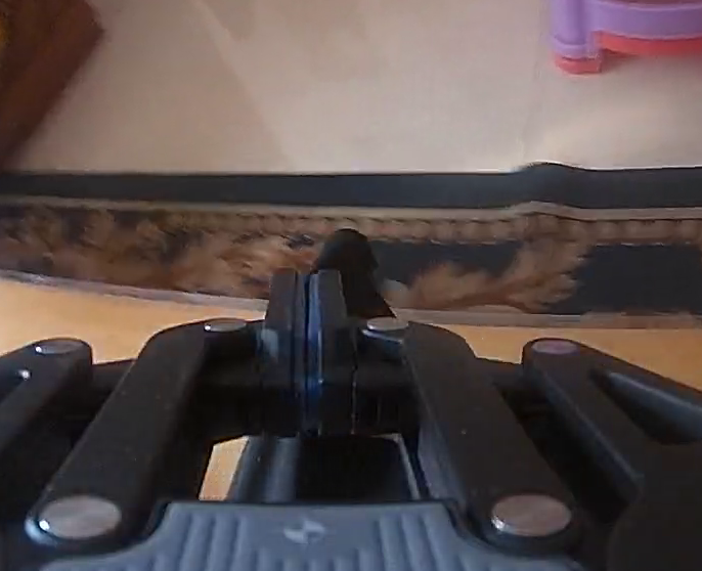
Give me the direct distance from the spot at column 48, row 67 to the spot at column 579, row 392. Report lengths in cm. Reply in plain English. Measured in 3D, the distance from the spot at column 48, row 67 to the spot at column 579, row 392 is 131.0 centimeters.
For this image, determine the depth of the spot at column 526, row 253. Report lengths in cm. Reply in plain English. Seen from the camera, the spot at column 526, row 253 lies at a depth of 80.2 centimeters.
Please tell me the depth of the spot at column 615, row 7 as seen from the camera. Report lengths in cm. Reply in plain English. From where the picture was taken, the spot at column 615, row 7 is about 77.8 centimeters away.
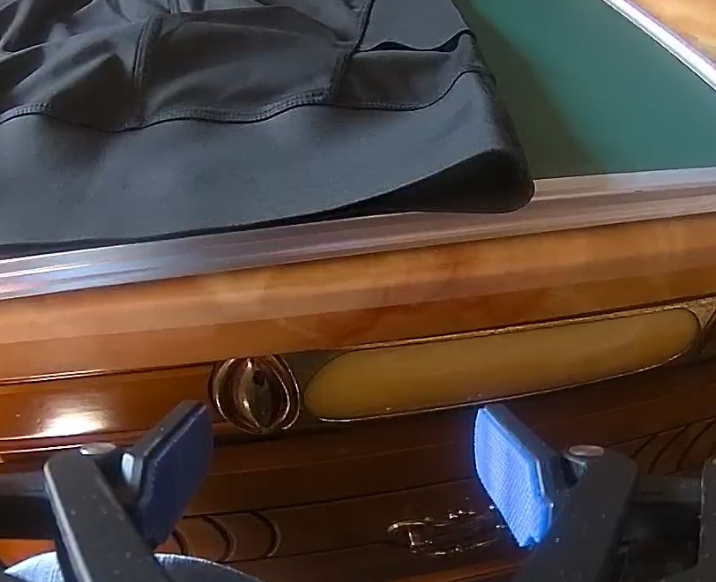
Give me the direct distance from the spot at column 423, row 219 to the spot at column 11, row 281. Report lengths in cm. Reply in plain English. Measured in 3D, the distance from the spot at column 423, row 219 to the spot at column 11, row 281 is 13.7 centimeters.
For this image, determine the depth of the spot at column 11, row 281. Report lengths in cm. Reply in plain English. Seen from the camera, the spot at column 11, row 281 lies at a depth of 19.2 centimeters.
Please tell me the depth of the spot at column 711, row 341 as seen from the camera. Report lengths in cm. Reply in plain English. From where the picture was taken, the spot at column 711, row 341 is about 28.9 centimeters away.
